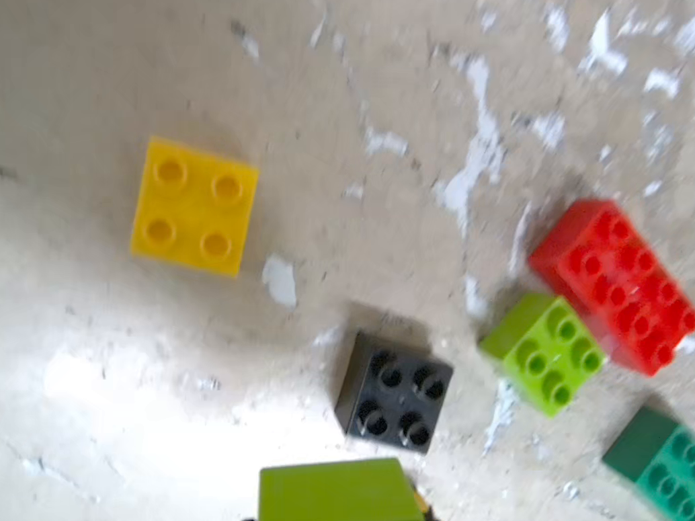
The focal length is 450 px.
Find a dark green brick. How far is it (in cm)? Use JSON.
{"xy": [682, 483], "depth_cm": 18.9}
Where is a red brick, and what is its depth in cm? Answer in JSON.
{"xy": [616, 286], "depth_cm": 16.4}
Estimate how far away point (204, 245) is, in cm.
13.3
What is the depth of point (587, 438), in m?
0.199
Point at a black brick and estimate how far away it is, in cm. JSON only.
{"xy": [392, 393], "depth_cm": 15.4}
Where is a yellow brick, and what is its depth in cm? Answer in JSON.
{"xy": [195, 205], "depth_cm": 13.2}
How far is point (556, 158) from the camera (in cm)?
17.8
